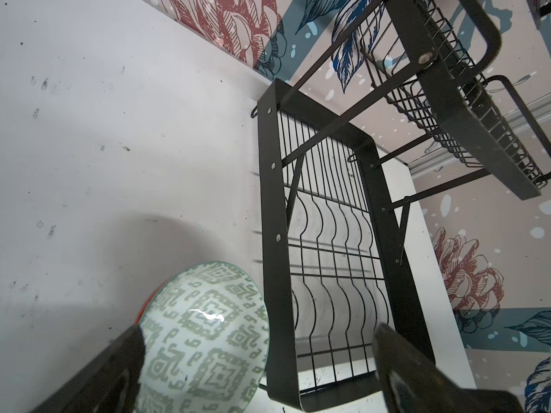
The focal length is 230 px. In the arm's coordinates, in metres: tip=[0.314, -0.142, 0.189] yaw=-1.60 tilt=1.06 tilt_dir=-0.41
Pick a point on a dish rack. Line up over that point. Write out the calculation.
Dish rack: pixel (338, 274)
Spot straight below the gripper: (163, 333)
Offset right in the picture ≈ 0.271 m
Offset up in the picture ≈ 0.077 m
Picture right, in the arm's axes = (cos(yaw), sin(yaw)) = (cos(-1.60), sin(-1.60)) = (-0.029, -1.000)
Picture up, in the arm's axes = (-sin(yaw), cos(yaw)) = (1.000, -0.029)
Move = offset right * picture right + offset up * picture up = 0.271 * (-0.029, -1.000) + 0.077 * (1.000, -0.029) = (0.069, -0.273) m
Goal = tip + move = (0.314, -0.142) + (0.069, -0.273) = (0.383, -0.415) m
Distance to move = sqrt(0.069^2 + (-0.273)^2) = 0.282 m
Lined up before moving (within 0.02 m)? 0.282 >= 0.02, so no
